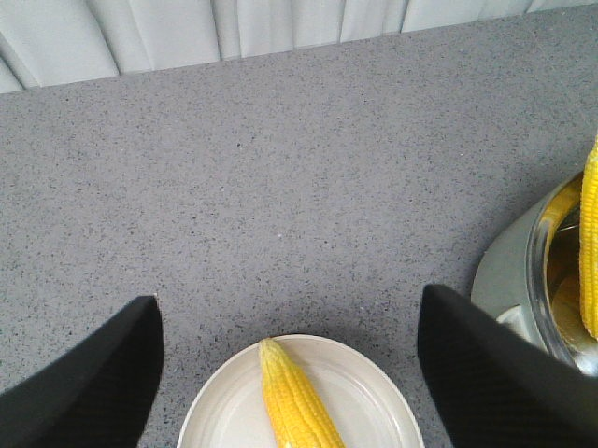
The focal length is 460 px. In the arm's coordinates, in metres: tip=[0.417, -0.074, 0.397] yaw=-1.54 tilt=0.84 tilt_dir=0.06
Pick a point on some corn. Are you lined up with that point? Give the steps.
Corn: at (302, 424)
Spot straight below the gripper: (291, 397)
Error right in the picture ≈ 0.008 m
Error up in the picture ≈ -0.020 m
Picture right, in the arm's axes = (cos(yaw), sin(yaw)) = (cos(-1.54), sin(-1.54)) = (0.031, -1.000)
Picture up, in the arm's axes = (-sin(yaw), cos(yaw)) = (1.000, 0.031)
Move = error right * picture right + error up * picture up = 0.008 * (0.031, -1.000) + (-0.020) * (1.000, 0.031) = (-0.020, -0.009) m
Goal = tip + move = (0.417, -0.074) + (-0.020, -0.009) = (0.397, -0.083) m
Distance to move = sqrt((-0.020)^2 + (-0.009)^2) = 0.022 m
Lined up (within 0.02 m)? 0.022 >= 0.02, so no
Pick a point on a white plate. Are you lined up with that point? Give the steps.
White plate: at (370, 413)
Spot straight below the gripper: (291, 397)
Error right in the picture ≈ 0.067 m
Error up in the picture ≈ -0.010 m
Picture right, in the arm's axes = (cos(yaw), sin(yaw)) = (cos(-1.54), sin(-1.54)) = (0.031, -1.000)
Picture up, in the arm's axes = (-sin(yaw), cos(yaw)) = (1.000, 0.031)
Move = error right * picture right + error up * picture up = 0.067 * (0.031, -1.000) + (-0.010) * (1.000, 0.031) = (-0.008, -0.067) m
Goal = tip + move = (0.417, -0.074) + (-0.008, -0.067) = (0.409, -0.141) m
Distance to move = sqrt((-0.008)^2 + (-0.067)^2) = 0.067 m
Lined up (within 0.02 m)? 0.067 >= 0.02, so no
